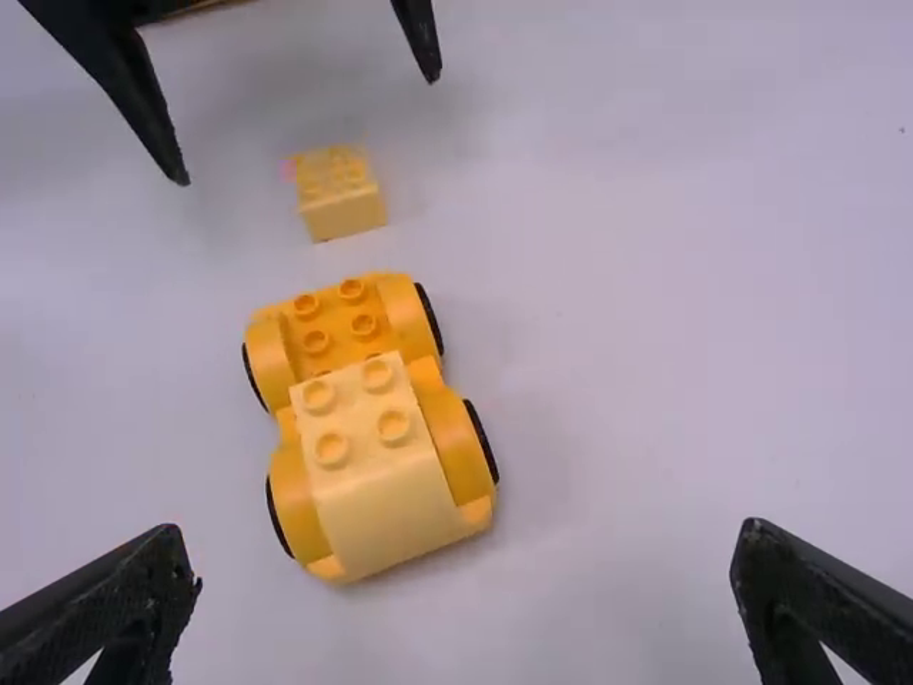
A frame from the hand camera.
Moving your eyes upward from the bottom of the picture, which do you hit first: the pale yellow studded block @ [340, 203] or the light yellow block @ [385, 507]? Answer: the light yellow block
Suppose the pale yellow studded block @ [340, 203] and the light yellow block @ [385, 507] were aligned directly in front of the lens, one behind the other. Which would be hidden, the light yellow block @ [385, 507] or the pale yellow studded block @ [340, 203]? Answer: the pale yellow studded block
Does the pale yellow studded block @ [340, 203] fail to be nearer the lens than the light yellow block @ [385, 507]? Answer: yes
